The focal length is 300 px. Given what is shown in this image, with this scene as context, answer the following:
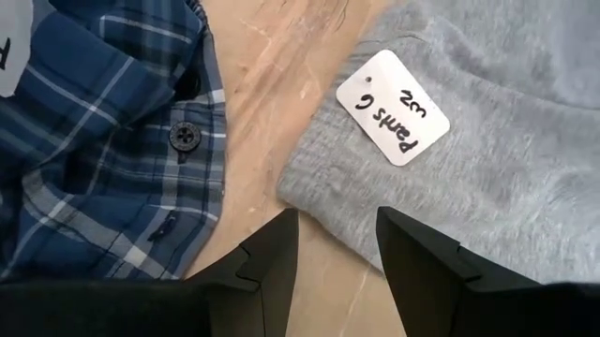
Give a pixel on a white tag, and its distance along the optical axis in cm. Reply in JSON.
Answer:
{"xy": [392, 107], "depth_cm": 15.6}

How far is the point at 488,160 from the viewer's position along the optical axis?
15.2 cm

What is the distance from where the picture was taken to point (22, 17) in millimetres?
95

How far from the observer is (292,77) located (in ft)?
0.541

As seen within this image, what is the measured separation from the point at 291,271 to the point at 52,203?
7.9cm

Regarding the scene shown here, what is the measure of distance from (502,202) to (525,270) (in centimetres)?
3.1

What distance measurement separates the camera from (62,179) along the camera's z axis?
104 mm

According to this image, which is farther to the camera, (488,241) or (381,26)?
(381,26)

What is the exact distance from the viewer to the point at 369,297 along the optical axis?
12.4 cm

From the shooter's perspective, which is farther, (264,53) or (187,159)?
(264,53)

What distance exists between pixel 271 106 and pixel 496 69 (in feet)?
0.434

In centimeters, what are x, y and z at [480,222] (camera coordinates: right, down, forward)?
(8.2, 2.4, 13.9)

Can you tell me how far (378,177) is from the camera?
14.2cm

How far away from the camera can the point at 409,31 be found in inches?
6.80

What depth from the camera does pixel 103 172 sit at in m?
0.117

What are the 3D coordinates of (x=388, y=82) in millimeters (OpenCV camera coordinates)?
(46, -47, 160)

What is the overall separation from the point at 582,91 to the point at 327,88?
6.00 inches
